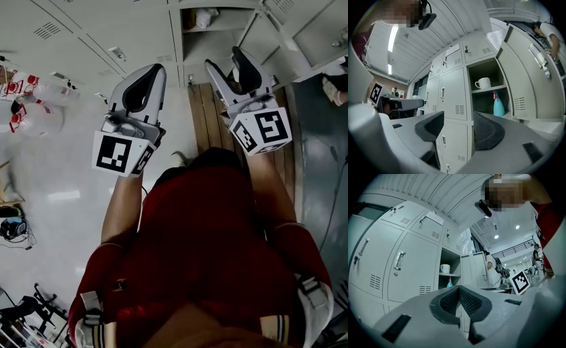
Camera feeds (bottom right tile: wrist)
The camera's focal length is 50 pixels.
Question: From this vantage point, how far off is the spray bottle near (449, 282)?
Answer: About 51.0 cm.

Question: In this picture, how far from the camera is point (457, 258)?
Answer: About 65.5 cm.

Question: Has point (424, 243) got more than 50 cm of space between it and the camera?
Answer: Nope.

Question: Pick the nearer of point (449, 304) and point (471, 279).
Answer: Point (449, 304).

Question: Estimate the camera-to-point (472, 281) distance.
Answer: About 46.1 cm.

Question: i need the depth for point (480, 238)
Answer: About 460.0 cm.

